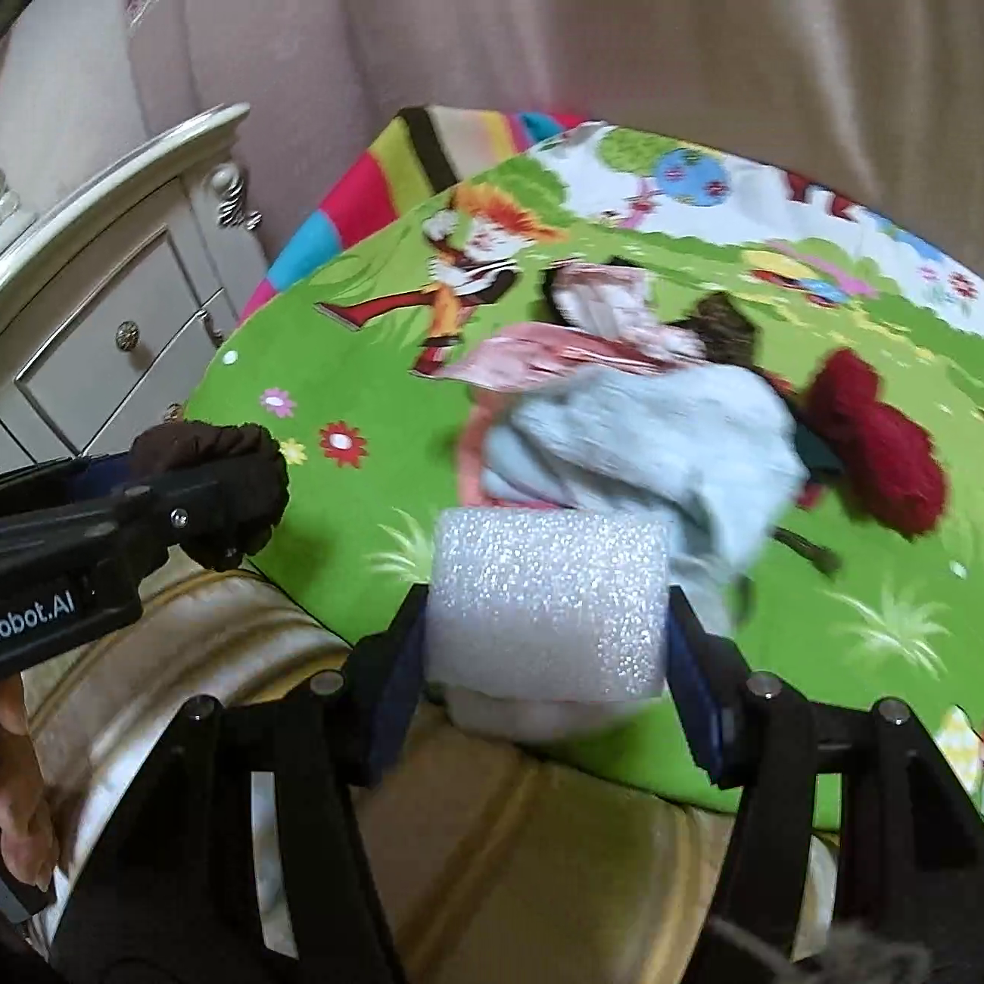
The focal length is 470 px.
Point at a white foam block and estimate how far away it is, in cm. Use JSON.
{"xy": [542, 602], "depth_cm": 10.5}
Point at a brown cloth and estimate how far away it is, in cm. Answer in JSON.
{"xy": [172, 446], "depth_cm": 10.4}
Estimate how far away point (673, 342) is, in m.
0.214
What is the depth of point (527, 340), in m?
0.194
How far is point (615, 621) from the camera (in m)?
0.103
